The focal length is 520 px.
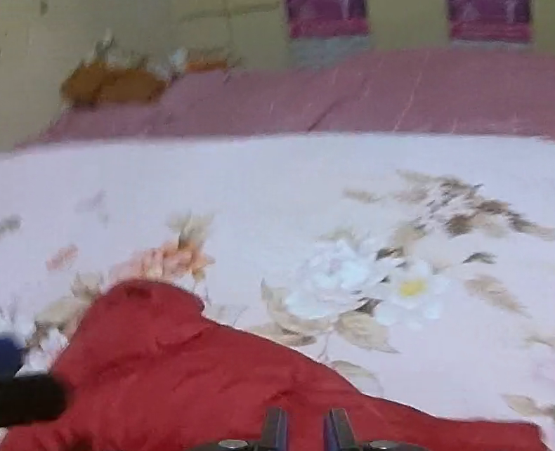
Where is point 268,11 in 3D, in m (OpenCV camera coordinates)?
(-0.055, -0.999, 2.279)

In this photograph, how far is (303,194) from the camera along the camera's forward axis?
0.489 metres

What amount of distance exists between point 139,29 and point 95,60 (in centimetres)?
38.4

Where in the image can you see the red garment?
(194, 378)

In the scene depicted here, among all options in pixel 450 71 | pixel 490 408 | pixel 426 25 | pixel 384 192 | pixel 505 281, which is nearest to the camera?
pixel 490 408

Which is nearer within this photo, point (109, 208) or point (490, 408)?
point (490, 408)

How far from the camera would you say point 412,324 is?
32.2cm

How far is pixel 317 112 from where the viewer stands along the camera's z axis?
4.627 ft

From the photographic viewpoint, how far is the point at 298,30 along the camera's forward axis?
2293 millimetres

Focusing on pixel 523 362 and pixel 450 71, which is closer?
pixel 523 362

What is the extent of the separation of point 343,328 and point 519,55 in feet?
5.732

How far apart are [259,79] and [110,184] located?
1.318m

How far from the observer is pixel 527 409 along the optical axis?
24.9 cm

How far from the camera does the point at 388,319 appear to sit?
1.084ft

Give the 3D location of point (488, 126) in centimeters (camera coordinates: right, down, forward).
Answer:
(49.5, -24.7, 115.1)

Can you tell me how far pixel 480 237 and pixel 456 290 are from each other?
7.0cm

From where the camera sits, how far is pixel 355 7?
2168mm

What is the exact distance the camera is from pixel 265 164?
1.833 feet
